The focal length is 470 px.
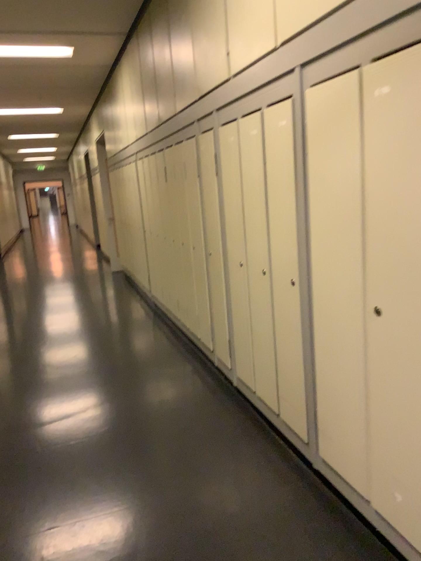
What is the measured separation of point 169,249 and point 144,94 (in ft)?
5.16

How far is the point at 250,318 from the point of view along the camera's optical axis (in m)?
2.75

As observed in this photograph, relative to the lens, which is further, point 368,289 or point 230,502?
point 230,502

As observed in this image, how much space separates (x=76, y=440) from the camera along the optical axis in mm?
2691

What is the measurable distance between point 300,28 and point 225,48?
81cm

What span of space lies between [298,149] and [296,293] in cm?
64

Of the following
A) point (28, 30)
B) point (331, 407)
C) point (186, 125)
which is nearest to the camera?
point (331, 407)

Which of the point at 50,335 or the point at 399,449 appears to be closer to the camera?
the point at 399,449

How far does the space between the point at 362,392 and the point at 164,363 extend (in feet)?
7.43

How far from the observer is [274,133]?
214 centimetres

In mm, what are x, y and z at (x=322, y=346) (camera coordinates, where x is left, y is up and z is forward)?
(-488, -311, 2012)

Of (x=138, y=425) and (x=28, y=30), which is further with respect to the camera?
(x=28, y=30)

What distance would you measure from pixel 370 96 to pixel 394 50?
0.48 ft

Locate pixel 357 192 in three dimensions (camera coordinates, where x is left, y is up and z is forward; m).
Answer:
(-0.51, 0.28, 1.60)

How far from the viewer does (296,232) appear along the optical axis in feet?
6.70

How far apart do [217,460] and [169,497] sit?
1.15ft

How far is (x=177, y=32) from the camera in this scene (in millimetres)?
3344

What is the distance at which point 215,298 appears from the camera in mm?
3328

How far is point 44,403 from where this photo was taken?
10.5 ft

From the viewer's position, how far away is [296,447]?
240 cm

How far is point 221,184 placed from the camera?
9.53 ft

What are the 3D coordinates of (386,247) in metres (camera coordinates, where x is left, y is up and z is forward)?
(-0.57, 0.09, 1.50)

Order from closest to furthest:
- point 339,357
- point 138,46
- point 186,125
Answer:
point 339,357
point 186,125
point 138,46
